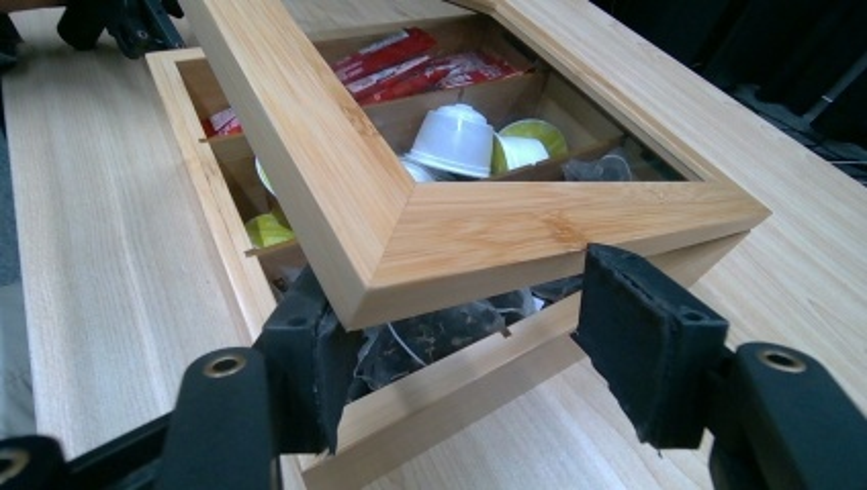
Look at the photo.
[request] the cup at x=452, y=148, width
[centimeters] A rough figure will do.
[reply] roughly 4 cm
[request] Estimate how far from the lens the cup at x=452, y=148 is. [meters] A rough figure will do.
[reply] roughly 0.23 m
